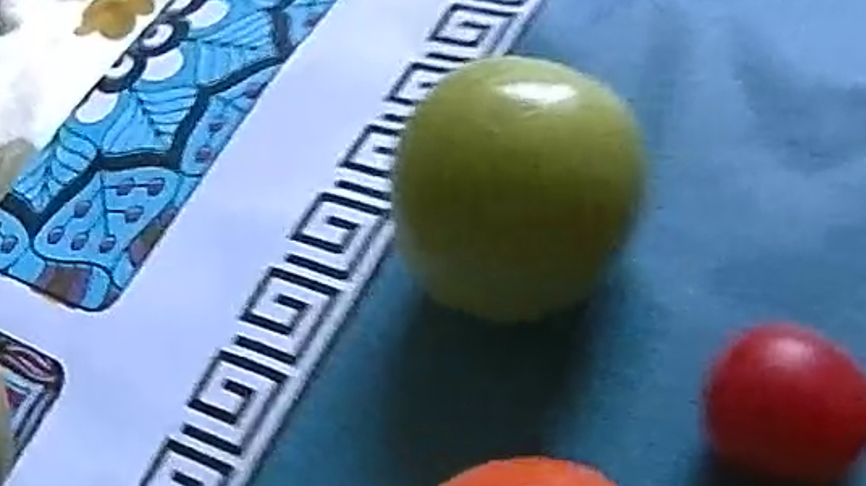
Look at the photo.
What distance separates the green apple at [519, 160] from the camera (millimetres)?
188 mm
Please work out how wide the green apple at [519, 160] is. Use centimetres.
4.9 cm
